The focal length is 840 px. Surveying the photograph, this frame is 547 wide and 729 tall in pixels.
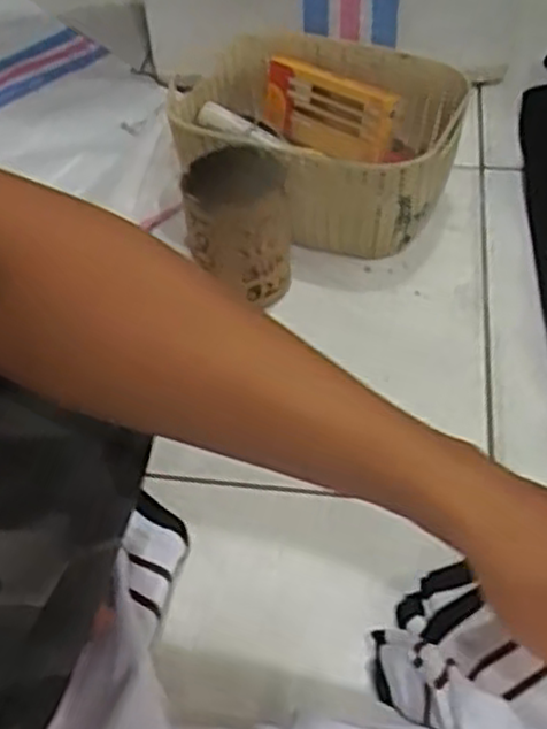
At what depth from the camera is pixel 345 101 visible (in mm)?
757

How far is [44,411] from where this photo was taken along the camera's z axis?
40.2 cm

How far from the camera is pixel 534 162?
0.991 meters

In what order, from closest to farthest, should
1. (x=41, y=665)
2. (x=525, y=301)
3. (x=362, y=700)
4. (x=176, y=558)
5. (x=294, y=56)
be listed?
(x=41, y=665), (x=362, y=700), (x=176, y=558), (x=525, y=301), (x=294, y=56)

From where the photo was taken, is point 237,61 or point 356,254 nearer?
point 356,254

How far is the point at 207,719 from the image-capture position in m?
0.487

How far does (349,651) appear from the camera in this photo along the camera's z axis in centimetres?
51.0

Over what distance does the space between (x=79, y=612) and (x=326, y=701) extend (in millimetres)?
164

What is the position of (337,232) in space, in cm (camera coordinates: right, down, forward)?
(5.6, -11.6, 73.3)

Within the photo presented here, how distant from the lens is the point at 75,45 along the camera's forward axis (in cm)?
104.5

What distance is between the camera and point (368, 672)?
502mm

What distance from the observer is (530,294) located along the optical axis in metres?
0.683

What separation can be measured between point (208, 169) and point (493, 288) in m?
0.262

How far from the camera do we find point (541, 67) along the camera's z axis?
0.970 meters

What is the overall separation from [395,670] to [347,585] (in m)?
0.075

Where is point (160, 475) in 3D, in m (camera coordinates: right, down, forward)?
(-0.081, 0.079, 0.603)

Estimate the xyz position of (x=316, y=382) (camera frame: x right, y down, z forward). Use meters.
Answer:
(0.019, 0.007, 0.359)

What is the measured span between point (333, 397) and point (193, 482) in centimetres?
26.6

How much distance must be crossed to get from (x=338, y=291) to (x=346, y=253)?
0.041m

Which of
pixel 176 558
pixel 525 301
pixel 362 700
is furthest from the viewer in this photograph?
pixel 525 301

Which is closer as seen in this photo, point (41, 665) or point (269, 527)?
point (41, 665)

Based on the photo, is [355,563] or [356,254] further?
[356,254]

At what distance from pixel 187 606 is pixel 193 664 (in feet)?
0.120
